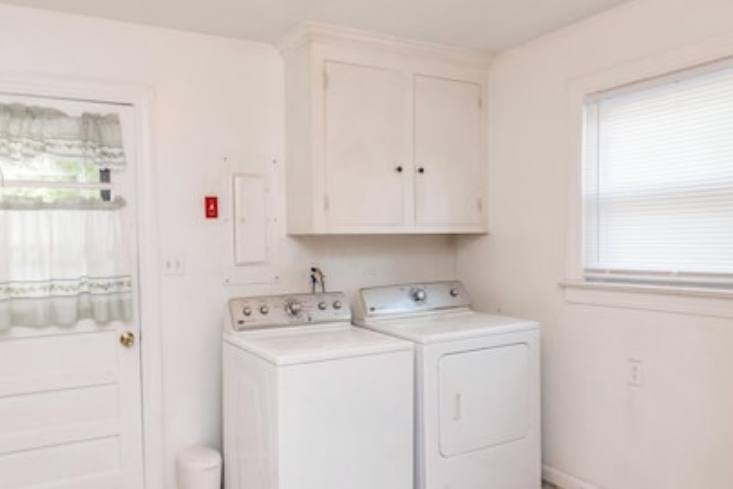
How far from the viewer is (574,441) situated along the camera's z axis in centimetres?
305

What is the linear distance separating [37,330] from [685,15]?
3.21 meters

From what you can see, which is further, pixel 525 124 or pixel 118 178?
pixel 525 124

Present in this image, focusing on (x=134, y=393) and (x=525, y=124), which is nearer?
(x=134, y=393)

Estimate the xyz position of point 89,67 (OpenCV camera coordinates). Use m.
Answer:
(-1.33, -0.85, 2.67)

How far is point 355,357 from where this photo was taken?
97.1 inches

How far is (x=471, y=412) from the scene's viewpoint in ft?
9.13

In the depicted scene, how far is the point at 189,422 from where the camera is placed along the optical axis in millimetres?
2884

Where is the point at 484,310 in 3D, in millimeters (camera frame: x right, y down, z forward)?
(721, 415, 3580)

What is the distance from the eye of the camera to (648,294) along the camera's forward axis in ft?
8.88

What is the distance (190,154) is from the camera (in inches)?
115

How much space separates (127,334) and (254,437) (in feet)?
2.83

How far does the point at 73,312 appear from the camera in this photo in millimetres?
2599

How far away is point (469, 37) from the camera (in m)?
3.18

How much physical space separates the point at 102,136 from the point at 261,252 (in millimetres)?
998

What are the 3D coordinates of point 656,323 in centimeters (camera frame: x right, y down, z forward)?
(131, 36, 269)

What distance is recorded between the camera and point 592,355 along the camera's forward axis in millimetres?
2957

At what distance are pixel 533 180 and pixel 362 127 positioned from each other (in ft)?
3.30

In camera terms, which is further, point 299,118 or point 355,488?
point 299,118

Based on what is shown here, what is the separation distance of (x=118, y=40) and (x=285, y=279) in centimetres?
149

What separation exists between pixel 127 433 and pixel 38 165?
1.37 meters
